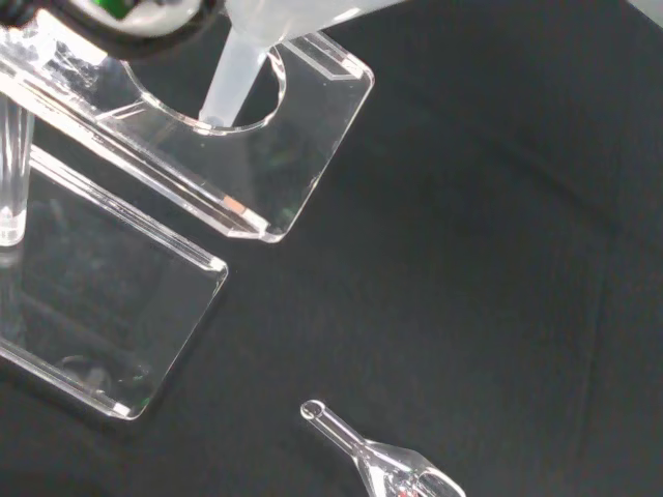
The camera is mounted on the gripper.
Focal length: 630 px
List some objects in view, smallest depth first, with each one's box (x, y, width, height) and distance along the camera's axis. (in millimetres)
1. clear acrylic stand: [0, 12, 374, 230], 168 mm
2. clear test tube: [0, 94, 34, 152], 235 mm
3. clear glass funnel: [300, 400, 165, 97], 328 mm

